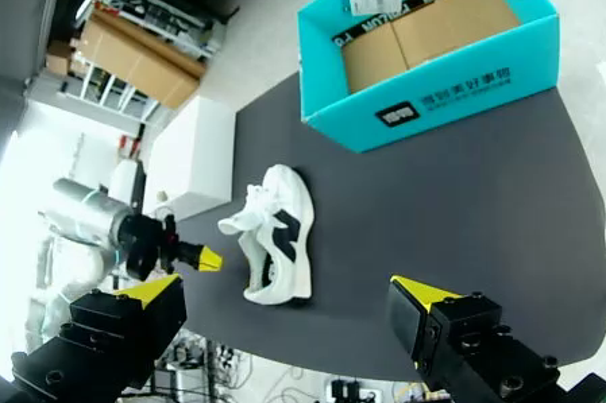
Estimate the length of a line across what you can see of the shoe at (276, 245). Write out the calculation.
True span ≈ 22.9 cm
Edges: (255, 187), (296, 297)
Apparent span = √((296 - 255)² + (297 - 187)²) = 117 px
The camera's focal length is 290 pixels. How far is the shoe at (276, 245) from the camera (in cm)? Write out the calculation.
Depth = focal length × true span / apparent span = 290 × 22.9 / 117 = 56.8 cm
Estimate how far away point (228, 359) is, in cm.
170.8
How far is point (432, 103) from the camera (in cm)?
36.3
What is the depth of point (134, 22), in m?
2.795
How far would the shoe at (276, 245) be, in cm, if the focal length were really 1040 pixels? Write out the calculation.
Depth = focal length × true span / apparent span = 1040 × 22.9 / 117 = 203.6 cm
